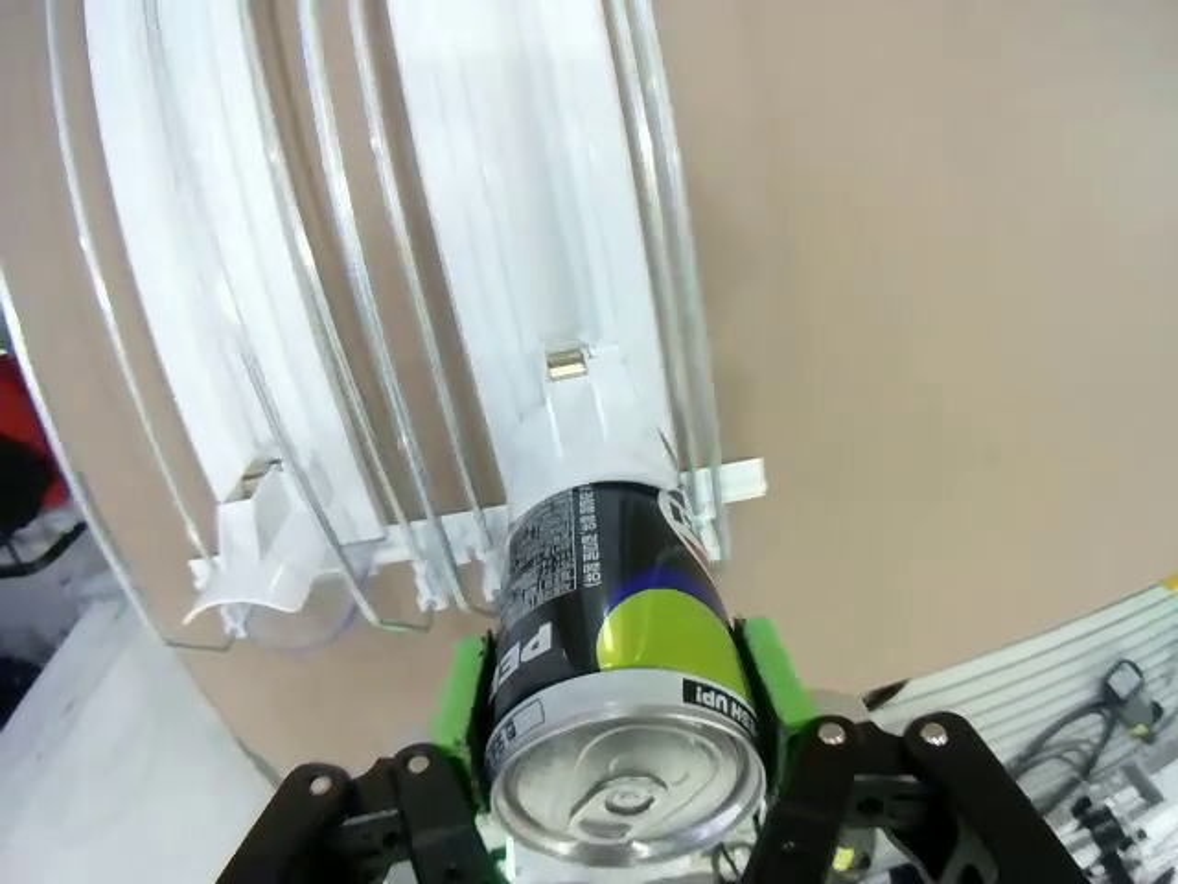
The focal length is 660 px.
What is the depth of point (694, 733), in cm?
10.8
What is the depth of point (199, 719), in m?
1.36
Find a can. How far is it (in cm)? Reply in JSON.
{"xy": [623, 763], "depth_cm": 11.2}
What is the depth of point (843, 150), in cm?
20.3
